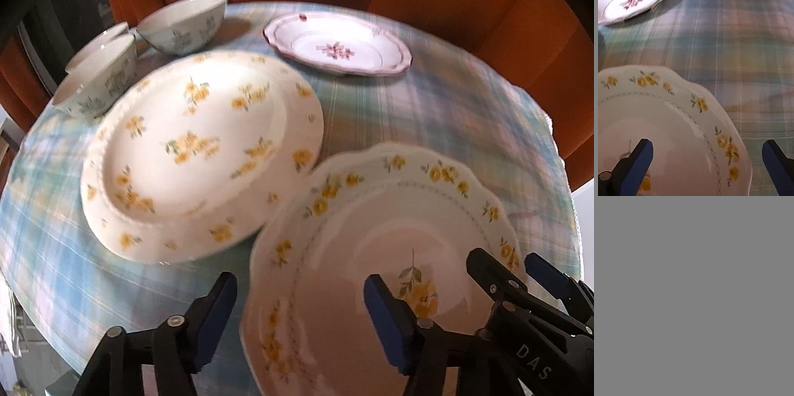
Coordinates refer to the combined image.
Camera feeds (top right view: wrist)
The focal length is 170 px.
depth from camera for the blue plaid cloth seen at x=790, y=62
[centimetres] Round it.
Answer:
~18 centimetres.
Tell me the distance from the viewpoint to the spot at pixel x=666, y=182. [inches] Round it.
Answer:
~5 inches.
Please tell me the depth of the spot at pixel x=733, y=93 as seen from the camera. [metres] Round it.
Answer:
~0.17 metres.
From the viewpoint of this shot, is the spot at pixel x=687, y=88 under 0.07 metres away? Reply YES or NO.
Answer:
NO.
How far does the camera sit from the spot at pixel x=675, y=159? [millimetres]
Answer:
~140 millimetres.
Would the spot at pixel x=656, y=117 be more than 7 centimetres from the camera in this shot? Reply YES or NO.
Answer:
YES.
